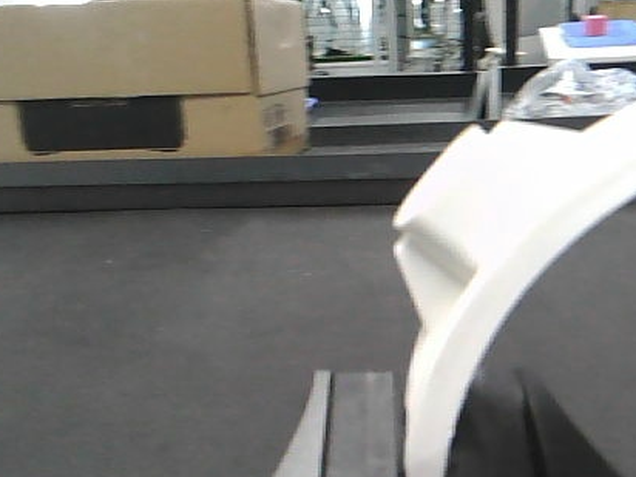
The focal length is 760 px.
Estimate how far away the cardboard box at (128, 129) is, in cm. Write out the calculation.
Physical span ≈ 8.2 cm
Edges: (127, 99), (129, 158)
Span in the image = √((129 − 127)² + (158 − 99)²) = 59 px
Distance from the camera = focal length × physical span ÷ span in the image = 760 × 8.2 ÷ 59 = 105.6 cm
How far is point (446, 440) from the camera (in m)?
0.087
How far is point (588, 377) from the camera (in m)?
0.661
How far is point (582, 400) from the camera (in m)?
0.633
